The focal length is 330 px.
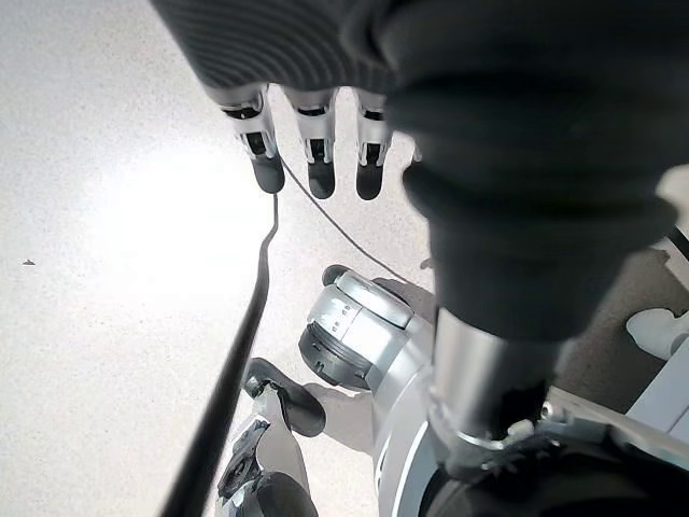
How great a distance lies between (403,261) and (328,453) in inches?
16.55

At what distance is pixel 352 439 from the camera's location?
0.672 meters

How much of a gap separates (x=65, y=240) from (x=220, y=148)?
348mm

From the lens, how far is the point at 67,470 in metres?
0.629

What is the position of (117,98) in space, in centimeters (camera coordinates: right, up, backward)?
(-43.4, 35.9, -65.3)

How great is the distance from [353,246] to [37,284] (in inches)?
24.31

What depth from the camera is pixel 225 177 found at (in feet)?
2.141

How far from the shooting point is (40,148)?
2.114ft

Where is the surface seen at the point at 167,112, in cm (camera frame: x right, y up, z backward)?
(-33.7, 33.3, -65.4)

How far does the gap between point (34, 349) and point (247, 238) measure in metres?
0.456

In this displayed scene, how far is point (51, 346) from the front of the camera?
639 millimetres

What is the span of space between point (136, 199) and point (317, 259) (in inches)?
14.47

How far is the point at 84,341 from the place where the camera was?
639 mm

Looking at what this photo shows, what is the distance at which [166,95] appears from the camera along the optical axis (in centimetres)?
65.5

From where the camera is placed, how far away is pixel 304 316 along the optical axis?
66.4 centimetres

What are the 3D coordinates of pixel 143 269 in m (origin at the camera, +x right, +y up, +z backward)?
(-0.380, 0.026, -0.644)

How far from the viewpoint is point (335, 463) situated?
0.670m

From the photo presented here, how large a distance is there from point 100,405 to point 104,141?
509mm
